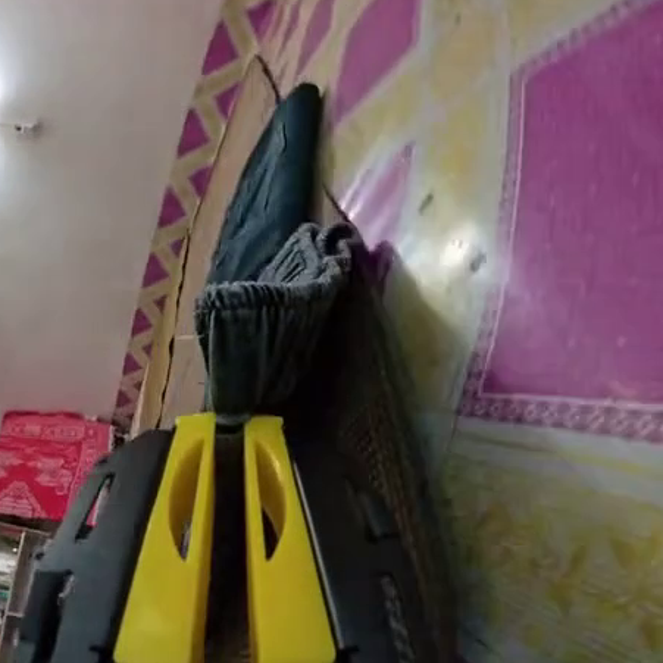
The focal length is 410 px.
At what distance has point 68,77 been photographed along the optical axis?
154.7 cm

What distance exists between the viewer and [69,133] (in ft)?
5.648

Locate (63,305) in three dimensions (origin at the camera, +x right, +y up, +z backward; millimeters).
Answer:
(-1743, 243, -2353)

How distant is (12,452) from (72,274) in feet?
5.680

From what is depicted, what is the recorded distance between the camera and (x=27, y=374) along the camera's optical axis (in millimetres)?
2639

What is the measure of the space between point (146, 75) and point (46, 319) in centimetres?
175.8

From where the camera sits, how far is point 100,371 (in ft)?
9.214

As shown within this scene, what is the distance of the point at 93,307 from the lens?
2.425m

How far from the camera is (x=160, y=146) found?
1882mm

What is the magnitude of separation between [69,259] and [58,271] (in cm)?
13.0

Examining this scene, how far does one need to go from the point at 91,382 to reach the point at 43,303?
2.745 feet

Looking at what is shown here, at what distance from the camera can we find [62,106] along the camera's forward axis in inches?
64.12

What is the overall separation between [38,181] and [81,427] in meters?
2.123

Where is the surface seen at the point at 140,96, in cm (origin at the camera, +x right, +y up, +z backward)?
(-83.1, 117.8, -170.3)

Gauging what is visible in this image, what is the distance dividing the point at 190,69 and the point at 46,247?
133.9cm

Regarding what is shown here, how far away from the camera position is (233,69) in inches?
67.25

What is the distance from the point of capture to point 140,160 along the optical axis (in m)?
1.909

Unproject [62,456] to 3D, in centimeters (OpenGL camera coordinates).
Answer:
(-219.1, -97.4, -276.1)
